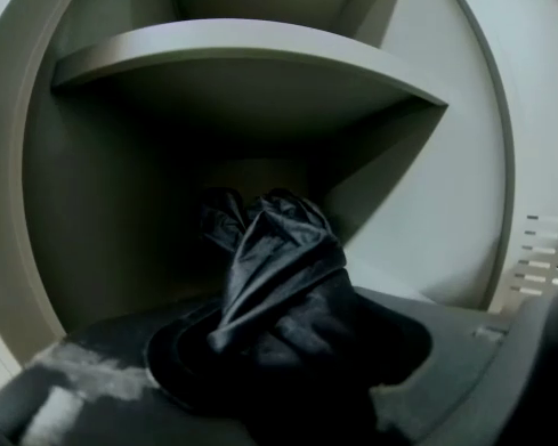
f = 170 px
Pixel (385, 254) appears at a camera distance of 20.3 cm.
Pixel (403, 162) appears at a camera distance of 15.7 cm.
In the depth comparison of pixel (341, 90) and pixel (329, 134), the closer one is pixel (341, 90).
